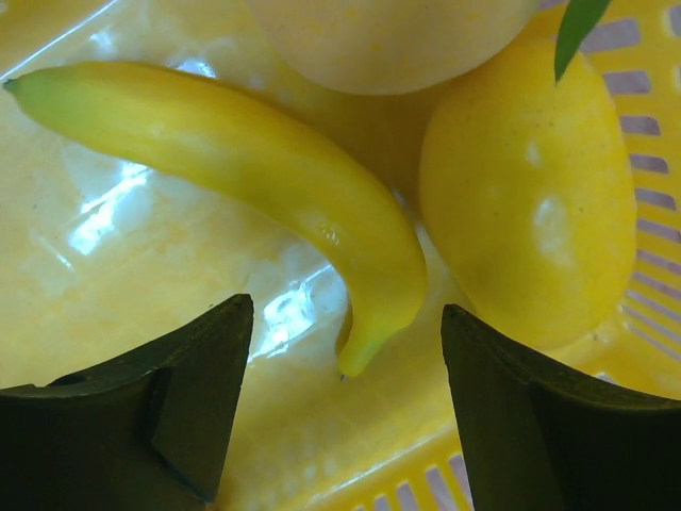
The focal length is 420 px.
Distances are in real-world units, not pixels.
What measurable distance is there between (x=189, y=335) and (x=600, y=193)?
118 millimetres

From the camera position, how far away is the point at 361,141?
0.160 m

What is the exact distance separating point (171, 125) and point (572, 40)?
4.07 inches

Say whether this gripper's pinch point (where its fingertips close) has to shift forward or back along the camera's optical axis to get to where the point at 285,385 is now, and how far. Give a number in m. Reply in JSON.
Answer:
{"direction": "forward", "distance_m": 0.053}

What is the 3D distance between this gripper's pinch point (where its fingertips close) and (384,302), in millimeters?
14

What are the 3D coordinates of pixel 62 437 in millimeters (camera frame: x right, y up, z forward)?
(-37, -23, 53)

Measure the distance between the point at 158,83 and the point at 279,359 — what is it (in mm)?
126

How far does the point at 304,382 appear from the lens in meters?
0.203

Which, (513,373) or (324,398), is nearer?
(513,373)

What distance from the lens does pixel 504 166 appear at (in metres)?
0.114

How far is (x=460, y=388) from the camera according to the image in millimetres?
122

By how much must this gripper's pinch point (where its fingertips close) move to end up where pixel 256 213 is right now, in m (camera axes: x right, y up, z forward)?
(-0.035, 0.037, 0.017)

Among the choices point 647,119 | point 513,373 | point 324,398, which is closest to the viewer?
point 513,373

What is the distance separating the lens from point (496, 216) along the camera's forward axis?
0.122 meters

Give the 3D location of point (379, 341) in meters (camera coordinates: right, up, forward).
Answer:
(0.013, -0.033, 0.168)

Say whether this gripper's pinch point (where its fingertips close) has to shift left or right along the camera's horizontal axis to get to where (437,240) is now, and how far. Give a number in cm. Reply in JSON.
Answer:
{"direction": "right", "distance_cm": 3.3}

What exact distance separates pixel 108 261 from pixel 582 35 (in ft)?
0.561

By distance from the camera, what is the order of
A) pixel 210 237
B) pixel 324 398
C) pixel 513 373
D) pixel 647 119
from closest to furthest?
pixel 513 373 → pixel 647 119 → pixel 210 237 → pixel 324 398

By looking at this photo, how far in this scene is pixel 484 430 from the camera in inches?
3.95

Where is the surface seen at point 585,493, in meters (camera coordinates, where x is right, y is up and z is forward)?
(0.037, -0.036, 0.063)

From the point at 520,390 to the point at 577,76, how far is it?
0.271ft

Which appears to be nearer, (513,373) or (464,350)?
(513,373)

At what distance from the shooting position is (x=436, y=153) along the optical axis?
130 mm

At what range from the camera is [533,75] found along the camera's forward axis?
4.26 inches

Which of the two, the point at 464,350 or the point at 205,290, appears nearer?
the point at 464,350

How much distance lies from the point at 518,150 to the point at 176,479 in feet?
0.377

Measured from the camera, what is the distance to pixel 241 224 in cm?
16.7
